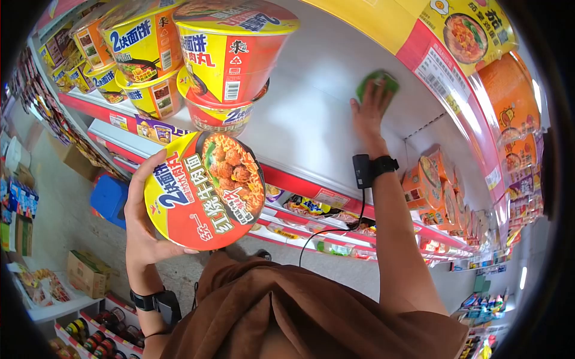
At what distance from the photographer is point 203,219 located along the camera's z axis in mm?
176

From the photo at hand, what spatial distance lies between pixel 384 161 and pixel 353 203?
0.12m

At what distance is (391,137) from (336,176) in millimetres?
246

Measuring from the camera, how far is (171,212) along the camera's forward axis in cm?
17.0

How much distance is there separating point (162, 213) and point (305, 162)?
27.3cm

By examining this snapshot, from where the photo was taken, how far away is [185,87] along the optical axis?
0.21 metres

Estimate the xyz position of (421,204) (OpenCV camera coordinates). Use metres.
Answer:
(0.339, 0.068, 0.320)

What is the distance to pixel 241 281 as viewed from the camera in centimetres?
17.5

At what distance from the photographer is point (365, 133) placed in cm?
37.3

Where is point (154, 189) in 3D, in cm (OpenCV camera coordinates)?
(-13.2, 1.6, 17.3)

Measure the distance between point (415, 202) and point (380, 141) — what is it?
168mm

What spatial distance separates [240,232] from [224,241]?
0.02 m

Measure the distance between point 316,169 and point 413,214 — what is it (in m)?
0.35

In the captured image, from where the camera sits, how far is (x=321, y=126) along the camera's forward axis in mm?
408

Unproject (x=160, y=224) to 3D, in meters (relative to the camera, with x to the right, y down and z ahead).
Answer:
(-0.119, 0.052, 0.160)

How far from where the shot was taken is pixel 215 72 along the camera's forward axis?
0.16 m

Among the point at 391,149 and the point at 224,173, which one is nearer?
the point at 224,173

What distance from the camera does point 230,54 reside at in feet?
0.46

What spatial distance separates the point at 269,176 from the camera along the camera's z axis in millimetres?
350
